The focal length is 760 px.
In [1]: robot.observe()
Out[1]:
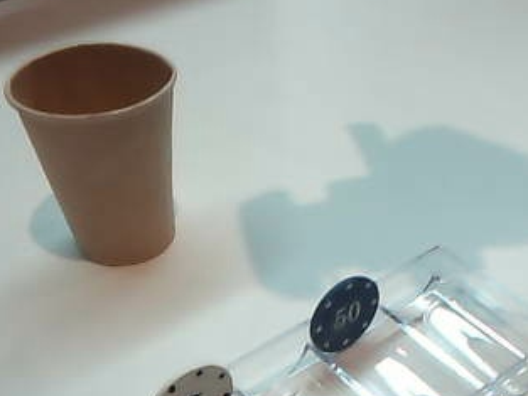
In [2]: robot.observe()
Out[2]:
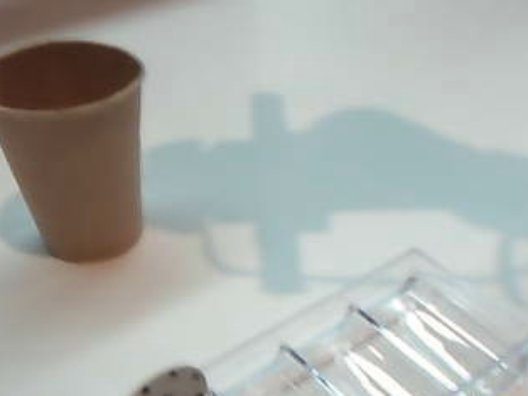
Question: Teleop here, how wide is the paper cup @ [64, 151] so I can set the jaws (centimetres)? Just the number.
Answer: 6.1

